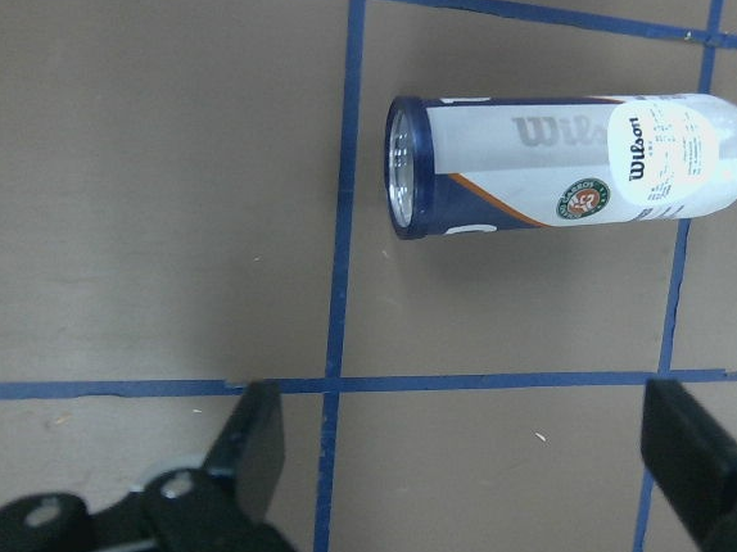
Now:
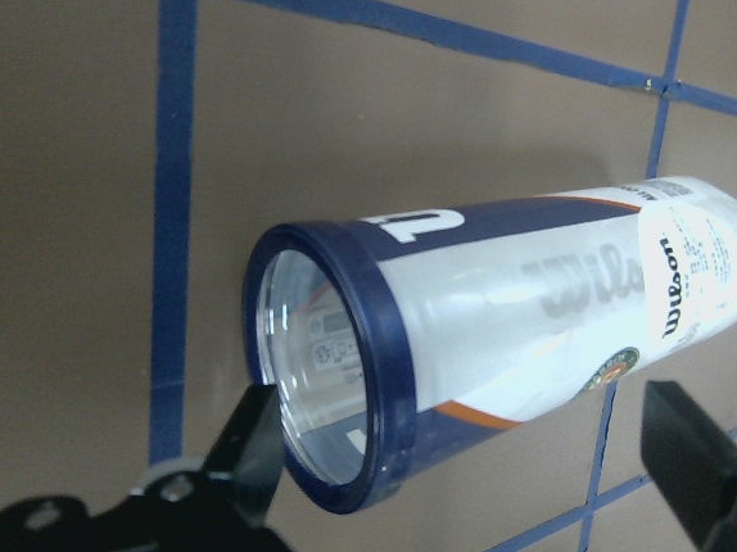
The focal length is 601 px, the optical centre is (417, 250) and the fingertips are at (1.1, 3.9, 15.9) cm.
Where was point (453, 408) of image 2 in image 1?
[458, 178]
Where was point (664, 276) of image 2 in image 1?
[627, 138]
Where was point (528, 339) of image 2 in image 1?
[508, 153]
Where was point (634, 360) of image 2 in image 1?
[606, 191]
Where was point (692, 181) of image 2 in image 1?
[702, 95]
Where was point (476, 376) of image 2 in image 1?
[472, 164]
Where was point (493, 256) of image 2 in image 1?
[496, 112]
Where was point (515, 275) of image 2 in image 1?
[506, 122]
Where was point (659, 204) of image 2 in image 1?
[644, 102]
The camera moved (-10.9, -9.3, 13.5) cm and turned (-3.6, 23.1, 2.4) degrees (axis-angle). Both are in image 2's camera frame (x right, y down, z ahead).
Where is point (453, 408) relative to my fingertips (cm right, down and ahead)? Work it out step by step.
In image 1: (458, 178)
Lens distortion: small
Corrected for the turn = (458, 178) rotated by (3.6, -23.1, -2.4) degrees = (203, 137)
Disparity in y = 137 - 408 = -271 px
Pixels from centre = 137 - 250 = -113 px
Depth = (focal length * move down - pixels from centre * move ahead) / disparity = (601 * (-9.3) - (-113) * 13.5) / (-271) = (-5589.3 - (-1525.5)) / (-271) = -4063.8 / (-271) = 15.0 cm
Right of the camera = (x - centre x) * depth / focal length = (453 - 417) * 15.0 / 601 = 0.9 cm
Down from the camera = (y - centre y) * depth / focal length = (408 - 250) * 15.0 / 601 = 3.9 cm
From the fingertips = (right, down, depth) - fingertips = (0.9, 3.9, 15.0) - (1.1, 3.9, 15.9) = (-0.2, 0.0, -0.9) cm
Is that point where the fingertips would close? yes
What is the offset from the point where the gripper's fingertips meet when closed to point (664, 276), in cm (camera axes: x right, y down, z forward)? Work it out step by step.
In image 1: (627, 138)
Lens distortion: small
Corrected for the turn = (627, 138) rotated by (3.6, -23.1, -2.4) degrees = (372, 102)
Disparity in x = 372 - 664 = -292 px
Pixels from centre = 372 - 417 = -45 px
Depth = (focal length * move right - pixels from centre * move ahead) / disparity = (601 * (-10.9) - (-45) * 13.5) / (-292) = (-6550.9 - (-607.5)) / (-292) = -5943.4 / (-292) = 20.4 cm
Right of the camera = (x - centre x) * depth / focal length = (664 - 417) * 20.4 / 601 = 8.4 cm
Down from the camera = (y - centre y) * depth / focal length = (276 - 250) * 20.4 / 601 = 0.9 cm
From the fingertips = (right, down, depth) - fingertips = (8.4, 0.9, 20.4) - (1.1, 3.9, 15.9) = (7.3, -3.0, 4.5) cm
Is that point where the fingertips would close? no
